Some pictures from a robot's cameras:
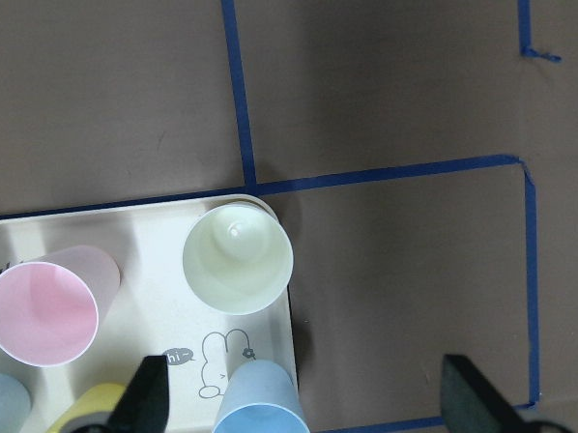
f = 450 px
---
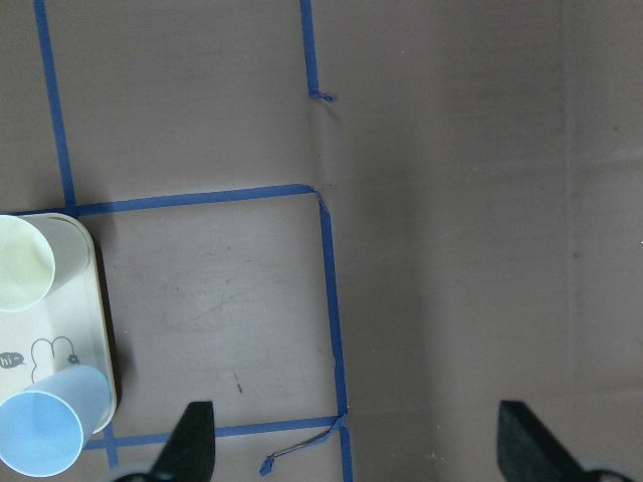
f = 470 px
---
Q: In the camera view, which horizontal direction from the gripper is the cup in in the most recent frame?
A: Left
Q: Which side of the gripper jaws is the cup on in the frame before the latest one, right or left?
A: Left
